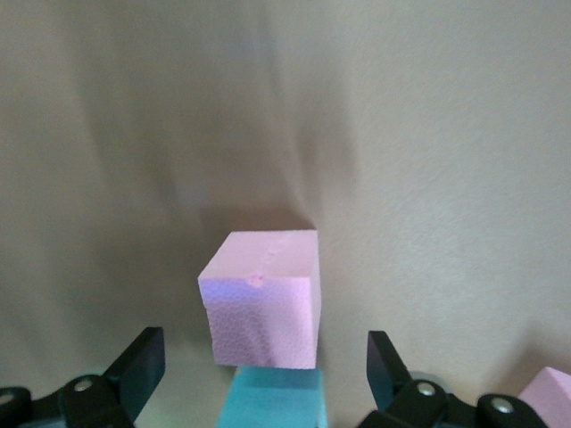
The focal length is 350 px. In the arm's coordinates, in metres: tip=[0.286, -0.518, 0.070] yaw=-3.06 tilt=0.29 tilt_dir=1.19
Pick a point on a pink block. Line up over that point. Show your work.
Pink block: pixel (260, 292)
Going straight down, the gripper lands at: (271, 331)
Offset right in the image ≈ -0.004 m
Offset up in the image ≈ 0.023 m
Image right, in the arm's axes = (cos(yaw), sin(yaw)) = (cos(-3.06), sin(-3.06)) = (-0.997, -0.082)
Image up, in the arm's axes = (-sin(yaw), cos(yaw)) = (0.082, -0.997)
Move = offset right * image right + offset up * image up = -0.004 * (-0.997, -0.082) + 0.023 * (0.082, -0.997) = (0.006, -0.023) m
New position = tip + move = (0.286, -0.518) + (0.006, -0.023) = (0.292, -0.541) m
Distance to move = sqrt(0.006^2 + (-0.023)^2) = 0.024 m
Lined up before the move (within 0.02 m)? 0.024 >= 0.02, so no
